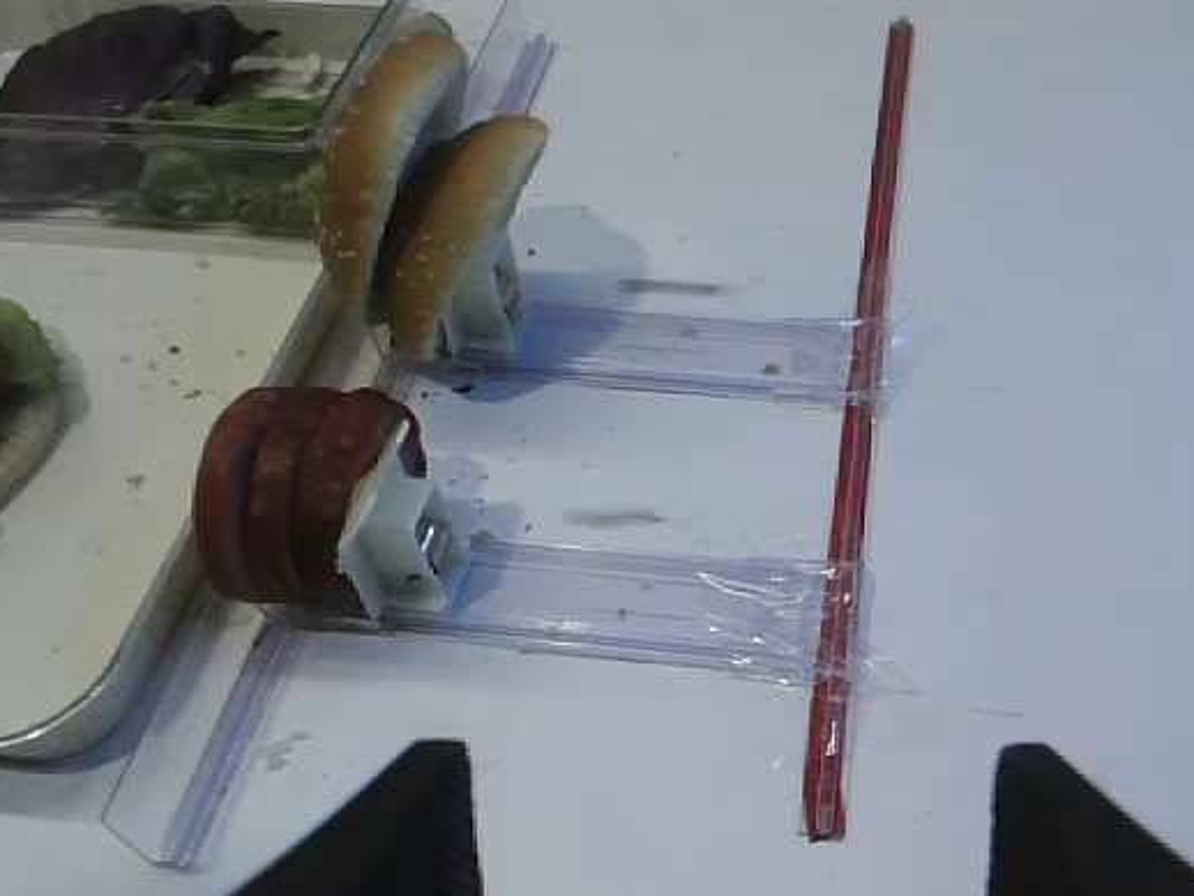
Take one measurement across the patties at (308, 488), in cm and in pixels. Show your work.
Actual size: about 5.9 cm
Opposite edges: (308, 388), (308, 600)
Apparent size = 600 - 388 = 212 px
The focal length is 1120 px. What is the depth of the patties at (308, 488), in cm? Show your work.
Distance from the camera = focal length * actual size / apparent size = 1120 * 5.9 / 212 = 31.2 cm
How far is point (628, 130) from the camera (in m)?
0.491
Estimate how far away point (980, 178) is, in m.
0.462
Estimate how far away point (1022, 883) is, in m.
0.107
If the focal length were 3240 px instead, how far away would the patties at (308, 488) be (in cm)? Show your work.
Distance from the camera = focal length * actual size / apparent size = 3240 * 5.9 / 212 = 90.2 cm
